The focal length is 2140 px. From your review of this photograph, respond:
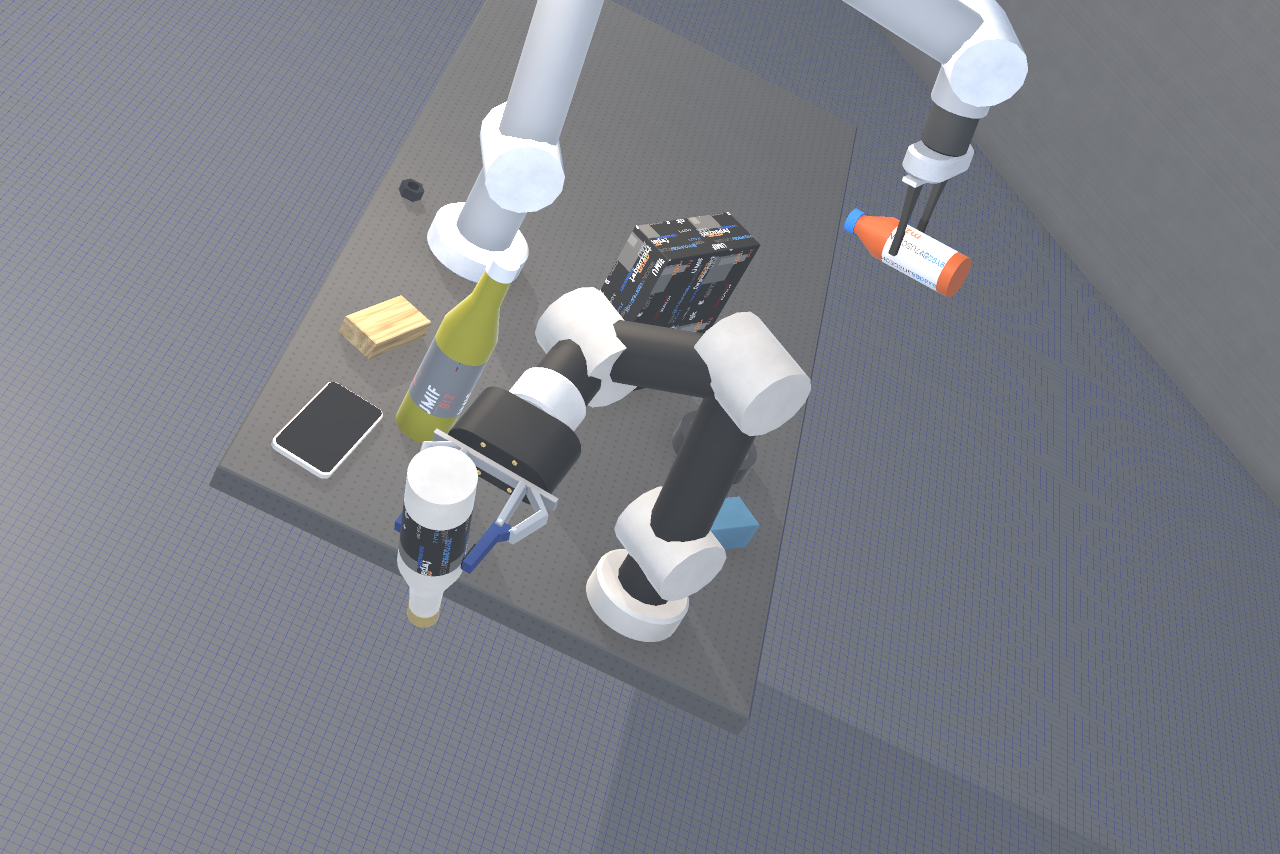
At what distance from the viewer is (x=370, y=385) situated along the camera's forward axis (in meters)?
2.29

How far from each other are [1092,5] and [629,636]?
327.6 centimetres

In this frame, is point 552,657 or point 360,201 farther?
point 360,201

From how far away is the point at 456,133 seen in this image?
2.76 metres

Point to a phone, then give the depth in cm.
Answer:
[327, 430], 219.1 cm

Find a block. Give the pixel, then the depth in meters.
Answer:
[384, 327], 2.335 meters

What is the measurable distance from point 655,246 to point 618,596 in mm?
412

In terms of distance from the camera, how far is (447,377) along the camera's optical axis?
86.69 inches

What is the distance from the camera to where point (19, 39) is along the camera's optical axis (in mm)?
3841

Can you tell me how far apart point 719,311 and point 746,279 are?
1.044 ft

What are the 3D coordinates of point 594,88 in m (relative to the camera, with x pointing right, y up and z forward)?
(-0.064, 0.476, 3.011)

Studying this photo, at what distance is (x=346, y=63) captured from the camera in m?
4.28

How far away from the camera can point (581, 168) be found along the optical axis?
111.39 inches

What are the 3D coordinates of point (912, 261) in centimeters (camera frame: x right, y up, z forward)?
(33.1, 20.1, 260.2)

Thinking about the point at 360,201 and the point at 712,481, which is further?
the point at 360,201

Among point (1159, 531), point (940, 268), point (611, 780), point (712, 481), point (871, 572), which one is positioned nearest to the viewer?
point (712, 481)

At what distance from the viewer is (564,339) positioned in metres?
2.04

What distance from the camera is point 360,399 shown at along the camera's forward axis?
2252 millimetres

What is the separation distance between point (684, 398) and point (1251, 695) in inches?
75.35
